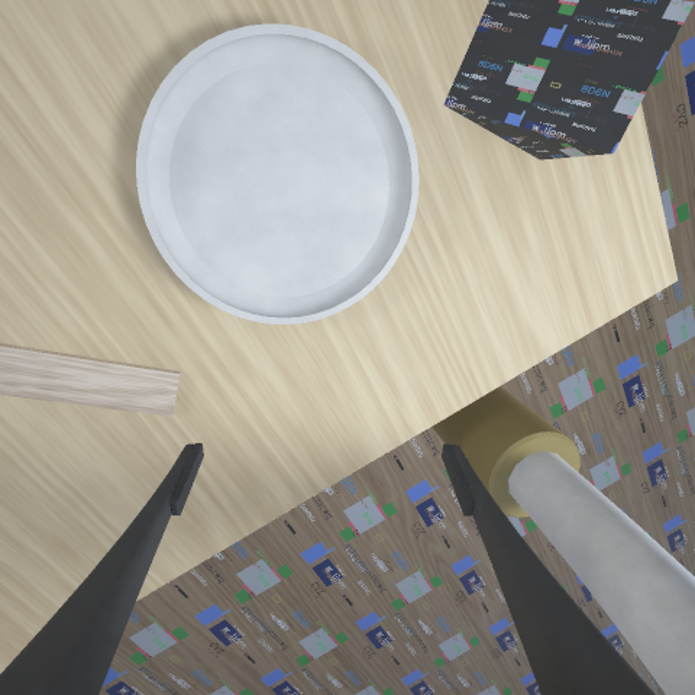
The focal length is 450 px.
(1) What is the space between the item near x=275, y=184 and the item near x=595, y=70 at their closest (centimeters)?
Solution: 3.5
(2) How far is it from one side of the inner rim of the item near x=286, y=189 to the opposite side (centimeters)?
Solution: 16.7
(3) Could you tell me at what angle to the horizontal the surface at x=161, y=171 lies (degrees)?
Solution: 26
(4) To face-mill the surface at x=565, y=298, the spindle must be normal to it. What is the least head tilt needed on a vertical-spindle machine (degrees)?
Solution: 0
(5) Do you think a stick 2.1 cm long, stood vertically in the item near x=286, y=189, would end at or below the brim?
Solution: No.
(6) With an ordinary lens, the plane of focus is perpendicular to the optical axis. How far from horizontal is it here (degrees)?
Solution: 24
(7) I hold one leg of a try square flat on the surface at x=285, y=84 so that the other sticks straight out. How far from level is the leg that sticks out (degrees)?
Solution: 90
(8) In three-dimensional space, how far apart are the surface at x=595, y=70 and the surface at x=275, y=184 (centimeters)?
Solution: 20.0
